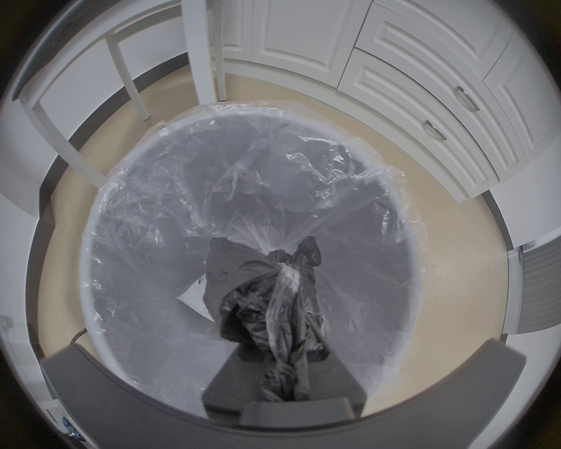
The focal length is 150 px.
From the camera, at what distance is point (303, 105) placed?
503mm

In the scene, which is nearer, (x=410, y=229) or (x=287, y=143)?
(x=410, y=229)

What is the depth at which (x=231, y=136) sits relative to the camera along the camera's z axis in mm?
113

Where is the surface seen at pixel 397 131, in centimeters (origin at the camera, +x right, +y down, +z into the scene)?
(47.5, -37.6, 45.5)

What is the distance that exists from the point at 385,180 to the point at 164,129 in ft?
0.562

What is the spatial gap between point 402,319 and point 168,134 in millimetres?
210

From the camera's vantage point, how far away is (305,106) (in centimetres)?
49.8

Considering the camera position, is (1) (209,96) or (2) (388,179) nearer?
(2) (388,179)

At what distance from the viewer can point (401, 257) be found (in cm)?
8.9

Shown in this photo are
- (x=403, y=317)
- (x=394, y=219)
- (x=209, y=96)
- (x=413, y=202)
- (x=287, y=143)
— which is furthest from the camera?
(x=413, y=202)

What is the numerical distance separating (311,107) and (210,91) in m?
0.494

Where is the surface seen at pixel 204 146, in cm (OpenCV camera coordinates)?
(-6.4, -6.6, 11.3)

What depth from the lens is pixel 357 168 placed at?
10.5 cm

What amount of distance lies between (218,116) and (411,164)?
73.1 centimetres

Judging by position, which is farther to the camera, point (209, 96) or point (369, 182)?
point (209, 96)

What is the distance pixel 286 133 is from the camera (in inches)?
4.40

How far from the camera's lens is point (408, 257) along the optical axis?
84 mm

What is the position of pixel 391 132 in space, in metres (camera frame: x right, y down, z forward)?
(0.460, -0.377, 0.477)

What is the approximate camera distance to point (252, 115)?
4.03 inches

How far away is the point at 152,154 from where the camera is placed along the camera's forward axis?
87mm

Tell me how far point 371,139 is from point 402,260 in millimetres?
594

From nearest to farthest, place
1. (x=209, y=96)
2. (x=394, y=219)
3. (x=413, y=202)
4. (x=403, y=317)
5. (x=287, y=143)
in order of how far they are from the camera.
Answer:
1. (x=403, y=317)
2. (x=394, y=219)
3. (x=287, y=143)
4. (x=209, y=96)
5. (x=413, y=202)

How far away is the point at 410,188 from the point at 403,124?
0.253 m
